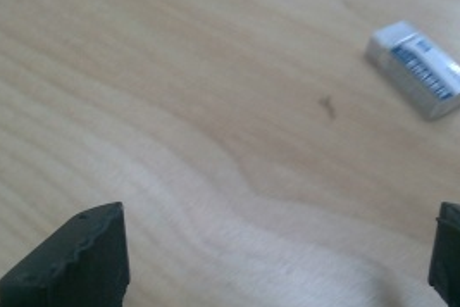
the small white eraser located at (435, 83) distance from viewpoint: 14 cm.
